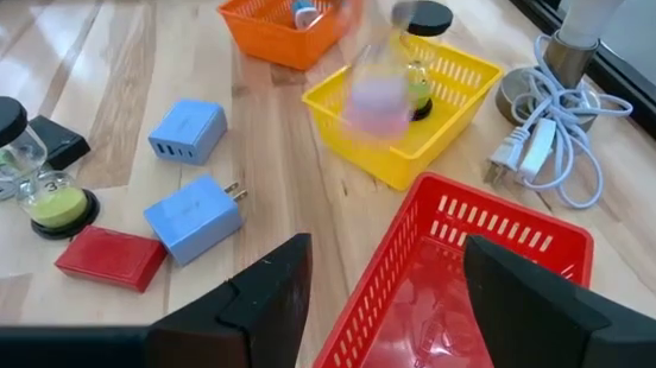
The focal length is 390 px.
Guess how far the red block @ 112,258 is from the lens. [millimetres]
Approx. 263 millimetres.
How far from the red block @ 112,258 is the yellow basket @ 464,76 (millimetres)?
Approx. 325 millimetres.
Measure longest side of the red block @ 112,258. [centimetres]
Approx. 6.4 centimetres.
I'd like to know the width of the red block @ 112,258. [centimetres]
Approx. 3.7 centimetres.
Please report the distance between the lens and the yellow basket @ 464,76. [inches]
Approx. 14.2 inches.
